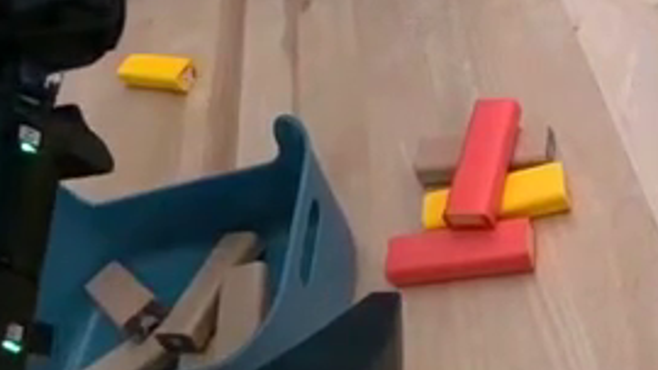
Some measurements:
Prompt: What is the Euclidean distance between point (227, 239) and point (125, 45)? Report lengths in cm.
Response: Best guess: 31.8 cm.

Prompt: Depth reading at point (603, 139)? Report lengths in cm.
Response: Estimated at 39.8 cm.

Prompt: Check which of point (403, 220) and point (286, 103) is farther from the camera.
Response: My answer is point (286, 103).

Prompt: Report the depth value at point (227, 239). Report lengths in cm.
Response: Somewhere near 45.6 cm.

